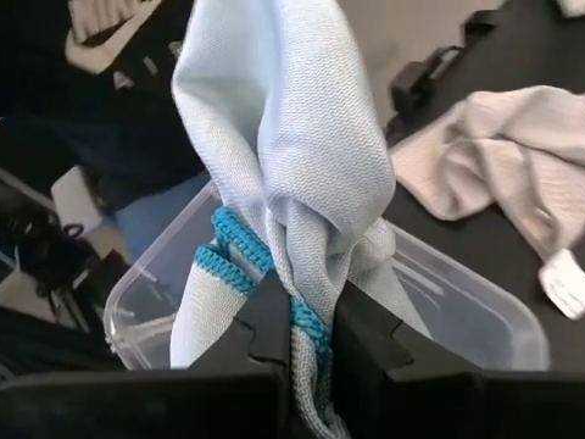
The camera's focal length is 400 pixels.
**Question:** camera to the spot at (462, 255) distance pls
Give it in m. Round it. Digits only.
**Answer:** 0.39

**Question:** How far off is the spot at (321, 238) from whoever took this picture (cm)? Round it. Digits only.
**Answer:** 9

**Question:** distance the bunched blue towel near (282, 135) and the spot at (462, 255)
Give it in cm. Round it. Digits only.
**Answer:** 34

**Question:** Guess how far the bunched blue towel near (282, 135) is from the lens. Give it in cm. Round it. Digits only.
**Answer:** 9

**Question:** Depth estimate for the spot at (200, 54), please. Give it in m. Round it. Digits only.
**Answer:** 0.10

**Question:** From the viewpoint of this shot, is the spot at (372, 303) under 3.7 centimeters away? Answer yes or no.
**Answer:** no

